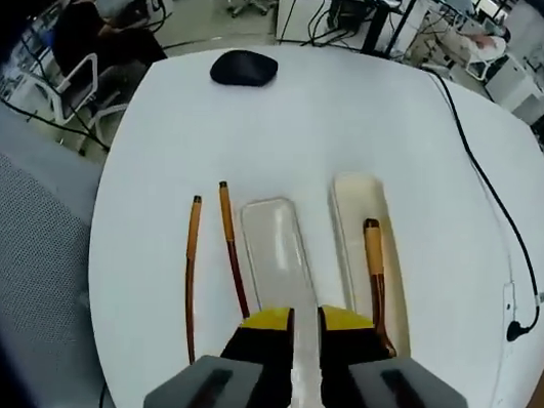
8.1 cm — is point (341, 232) closer than that to the camera? Return a boolean.
False
Which is closer to where the photo was taken from, point (133, 193) or point (185, 74)?
That's point (133, 193).
Of point (306, 352) and point (215, 110), which is a longer way from the camera?
Point (215, 110) is deeper.
Distance of point (163, 124) from the lens?
Depth: 25.3 cm.
Where along the depth axis is point (298, 158), counting from the camera?
Depth: 23.0 cm.
what's the real distance point (163, 124) to point (133, 193)
The distance is about 10.0 cm.
If you measured straight from point (306, 352) to point (341, 232) with a ruler, what would you get?
Roughly 11.9 cm in a straight line.
